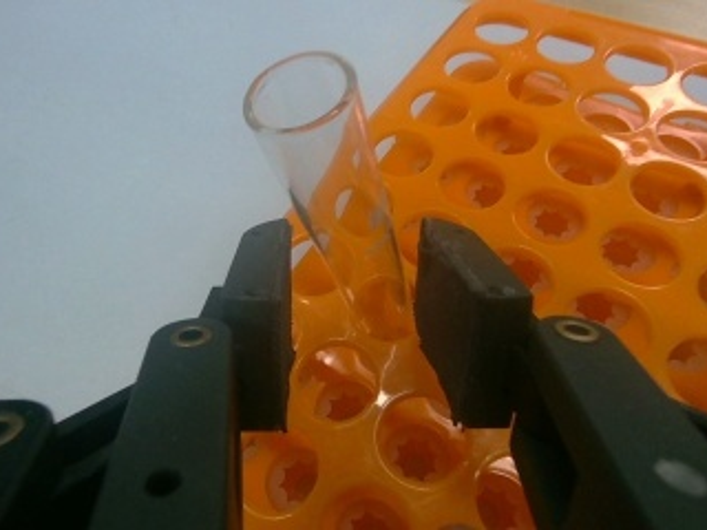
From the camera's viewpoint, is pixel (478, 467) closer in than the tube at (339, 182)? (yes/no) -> No
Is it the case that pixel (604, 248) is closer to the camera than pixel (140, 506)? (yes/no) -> No
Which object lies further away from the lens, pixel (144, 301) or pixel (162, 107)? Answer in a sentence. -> Pixel (162, 107) is further.
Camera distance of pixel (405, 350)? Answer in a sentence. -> Pixel (405, 350) sits about 0.114 m away.
